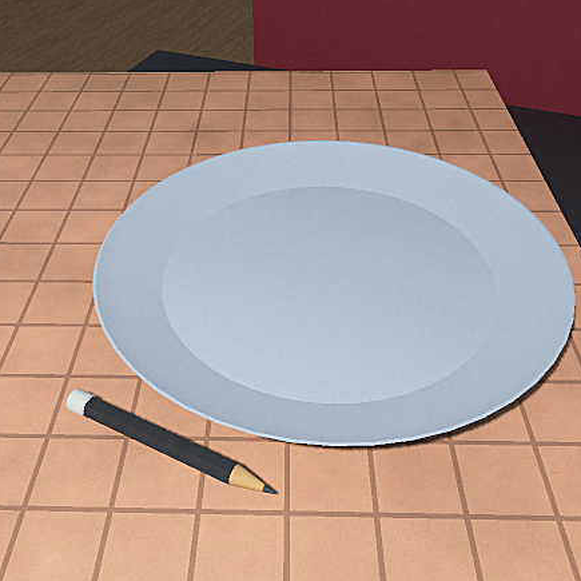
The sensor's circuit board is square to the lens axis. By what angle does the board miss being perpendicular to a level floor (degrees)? 41
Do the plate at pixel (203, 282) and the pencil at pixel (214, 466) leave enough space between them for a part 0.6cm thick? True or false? true
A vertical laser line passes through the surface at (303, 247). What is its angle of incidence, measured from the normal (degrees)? 0
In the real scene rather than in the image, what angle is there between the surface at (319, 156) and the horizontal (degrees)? 25
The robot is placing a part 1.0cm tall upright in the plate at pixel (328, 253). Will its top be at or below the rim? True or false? true
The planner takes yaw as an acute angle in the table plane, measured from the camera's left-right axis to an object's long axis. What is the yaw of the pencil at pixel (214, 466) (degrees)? 27
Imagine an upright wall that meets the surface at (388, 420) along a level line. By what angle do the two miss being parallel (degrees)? 66
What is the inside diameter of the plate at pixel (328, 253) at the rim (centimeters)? 24.8
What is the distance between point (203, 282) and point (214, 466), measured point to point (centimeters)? 12.3
